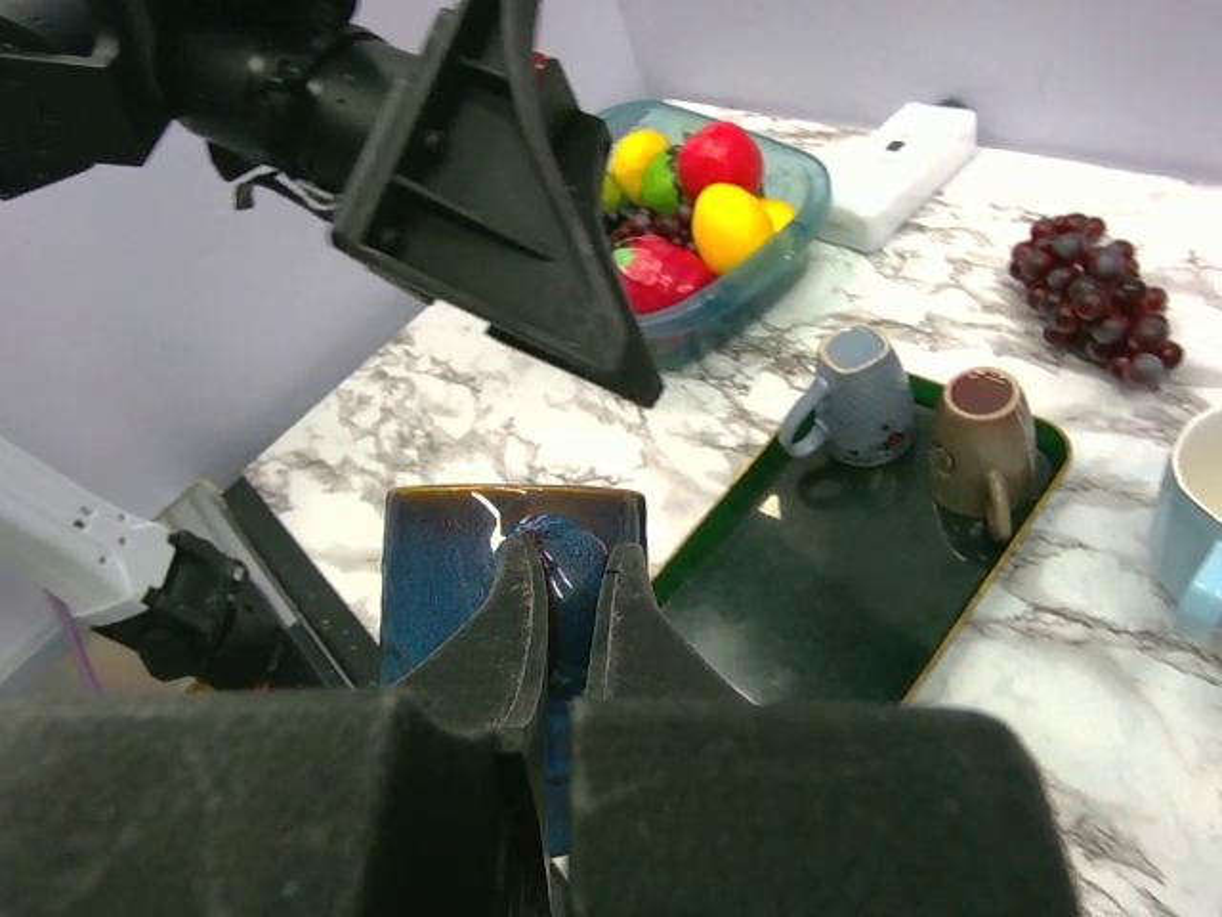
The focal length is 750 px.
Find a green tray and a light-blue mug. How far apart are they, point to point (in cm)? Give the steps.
Green tray: pixel (825, 583), depth ≈ 50.0 cm
Light-blue mug: pixel (1186, 535), depth ≈ 36.0 cm
Gap in the image plane ≈ 14.5 cm
Depth gap = 50.0 − 36.0 = 14.0 cm
Straight-line distance = √(gap in the image plane² + depth gap²) = √(14.5² + 14.0²) = 20.2 cm
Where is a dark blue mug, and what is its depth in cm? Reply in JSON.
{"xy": [443, 539], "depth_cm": 15.5}
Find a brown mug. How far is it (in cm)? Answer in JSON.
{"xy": [982, 453], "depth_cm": 43.9}
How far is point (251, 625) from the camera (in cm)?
58.9
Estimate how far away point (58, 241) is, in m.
0.651
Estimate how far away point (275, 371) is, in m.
0.826
